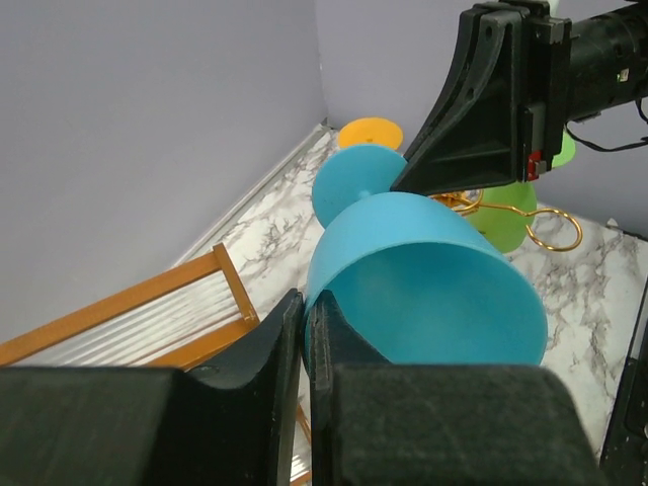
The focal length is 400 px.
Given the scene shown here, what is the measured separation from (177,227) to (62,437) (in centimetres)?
76.6

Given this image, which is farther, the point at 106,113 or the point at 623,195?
the point at 623,195

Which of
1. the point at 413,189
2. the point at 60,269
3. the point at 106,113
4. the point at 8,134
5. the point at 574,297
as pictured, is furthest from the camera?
the point at 574,297

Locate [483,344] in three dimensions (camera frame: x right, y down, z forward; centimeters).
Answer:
(6.4, 4.0, 16.3)

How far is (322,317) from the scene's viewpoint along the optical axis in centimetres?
11.1

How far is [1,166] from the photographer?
473 millimetres

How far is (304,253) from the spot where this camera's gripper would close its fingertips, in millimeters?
605

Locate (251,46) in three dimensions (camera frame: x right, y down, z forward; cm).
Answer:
(-13.8, -36.7, 71.5)

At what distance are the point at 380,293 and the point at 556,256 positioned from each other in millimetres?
629

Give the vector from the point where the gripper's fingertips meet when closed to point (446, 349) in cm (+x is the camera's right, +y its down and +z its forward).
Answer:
(6.0, 2.7, 2.7)

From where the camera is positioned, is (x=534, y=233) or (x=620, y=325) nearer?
(x=620, y=325)

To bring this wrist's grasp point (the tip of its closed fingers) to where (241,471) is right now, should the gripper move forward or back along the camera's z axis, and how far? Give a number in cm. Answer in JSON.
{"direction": "back", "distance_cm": 9.9}

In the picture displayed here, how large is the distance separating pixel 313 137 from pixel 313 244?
331 mm

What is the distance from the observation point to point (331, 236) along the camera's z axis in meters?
0.160

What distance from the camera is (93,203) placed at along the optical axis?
0.589 m

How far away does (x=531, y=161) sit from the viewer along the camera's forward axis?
244 millimetres

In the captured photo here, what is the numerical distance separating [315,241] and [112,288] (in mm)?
367

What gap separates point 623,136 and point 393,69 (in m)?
0.430

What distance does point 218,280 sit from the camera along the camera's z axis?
0.381 metres

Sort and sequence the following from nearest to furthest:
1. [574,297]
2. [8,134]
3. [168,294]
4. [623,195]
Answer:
1. [168,294]
2. [8,134]
3. [574,297]
4. [623,195]

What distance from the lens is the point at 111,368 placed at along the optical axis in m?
0.033

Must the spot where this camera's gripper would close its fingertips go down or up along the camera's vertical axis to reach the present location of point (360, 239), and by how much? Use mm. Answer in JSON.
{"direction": "up", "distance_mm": 22}

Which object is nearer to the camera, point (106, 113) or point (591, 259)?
point (106, 113)

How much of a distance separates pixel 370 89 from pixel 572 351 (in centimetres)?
64.7

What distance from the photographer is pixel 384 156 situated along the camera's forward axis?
0.872 ft

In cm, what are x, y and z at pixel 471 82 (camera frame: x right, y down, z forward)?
(8.5, -9.8, 23.4)

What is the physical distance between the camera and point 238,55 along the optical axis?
700 mm
